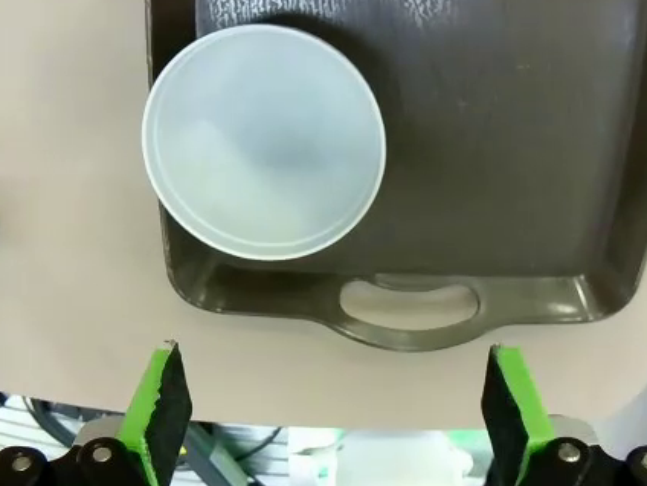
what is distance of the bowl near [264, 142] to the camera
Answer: 296 millimetres
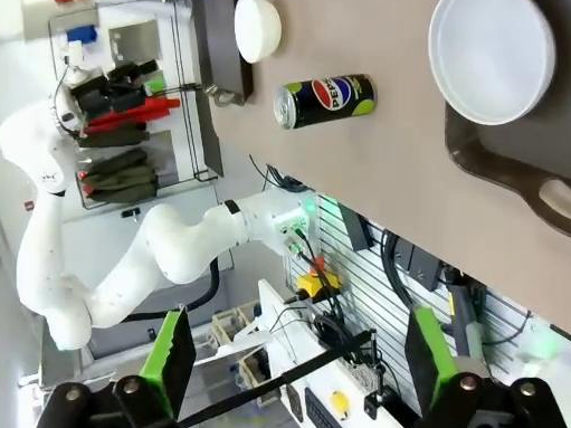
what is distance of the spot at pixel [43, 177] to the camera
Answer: 666 millimetres
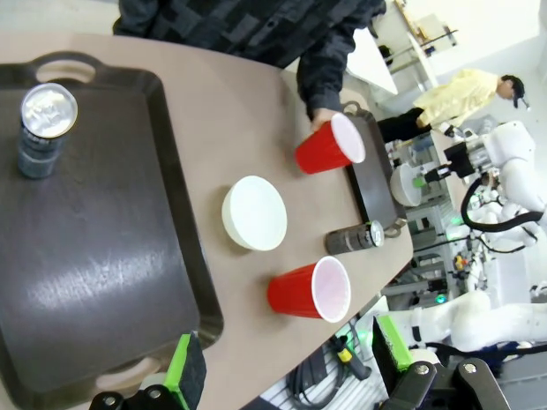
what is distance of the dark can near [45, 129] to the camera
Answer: 208 millimetres
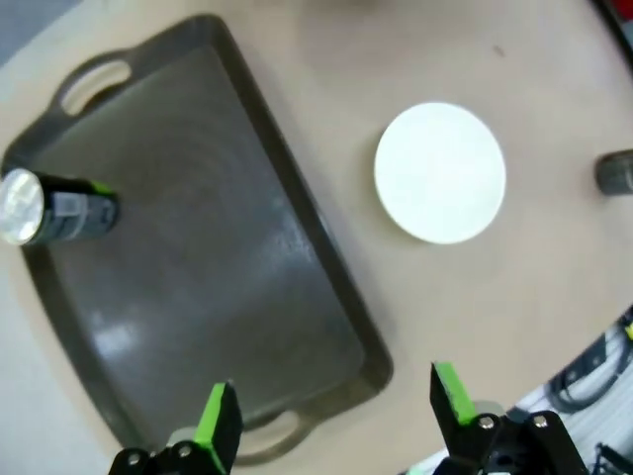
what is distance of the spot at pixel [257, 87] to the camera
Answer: 277 millimetres
